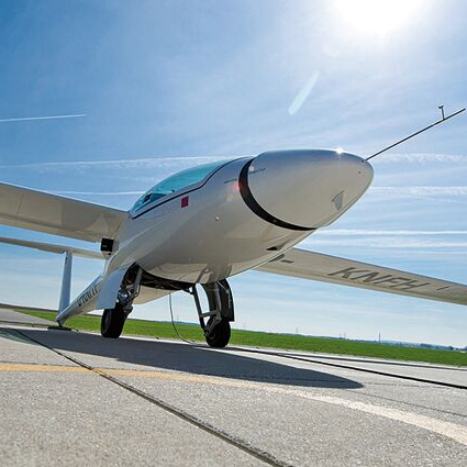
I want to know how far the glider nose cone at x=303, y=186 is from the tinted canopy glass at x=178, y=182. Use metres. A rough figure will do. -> 1.3 m
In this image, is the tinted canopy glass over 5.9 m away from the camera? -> No
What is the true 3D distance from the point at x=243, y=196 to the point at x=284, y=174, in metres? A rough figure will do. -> 0.3 m
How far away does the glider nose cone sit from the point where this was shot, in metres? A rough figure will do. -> 3.4 m
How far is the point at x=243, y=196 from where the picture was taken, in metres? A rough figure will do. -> 3.6 m
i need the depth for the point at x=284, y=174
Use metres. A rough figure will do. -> 3.4 m
